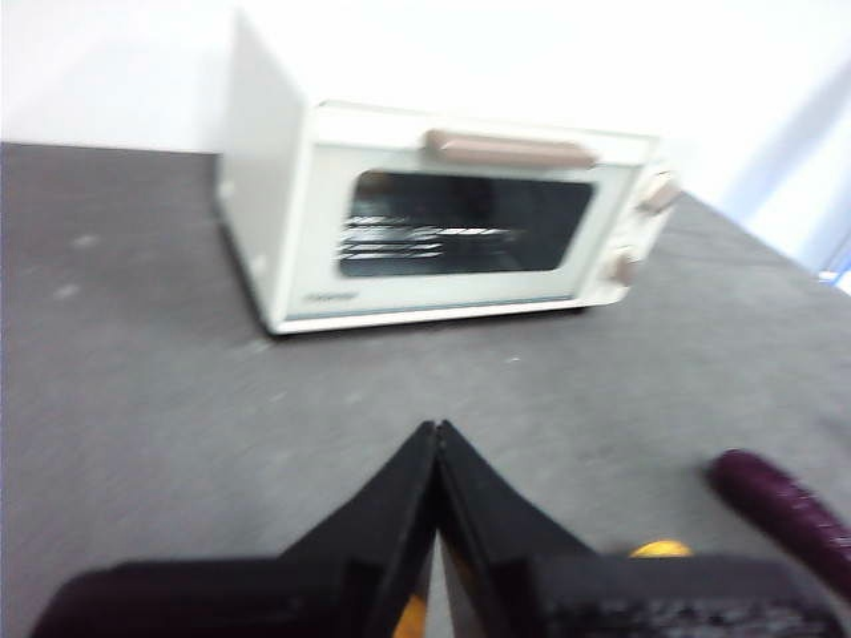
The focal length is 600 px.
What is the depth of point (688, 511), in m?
0.45
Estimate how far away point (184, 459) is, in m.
0.37
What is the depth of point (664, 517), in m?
0.44
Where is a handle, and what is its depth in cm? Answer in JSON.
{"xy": [456, 146], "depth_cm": 38.3}
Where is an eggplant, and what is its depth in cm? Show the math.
Pixel: (766, 495)
Endpoints: (775, 538), (812, 493)
Apparent size = √((812 − 775)² + (538 − 493)²) = 58 px
Physical size ≈ 4.3 cm
Distance = focal length × physical size ÷ apparent size = 600 × 4.3 ÷ 58 = 44.5 cm
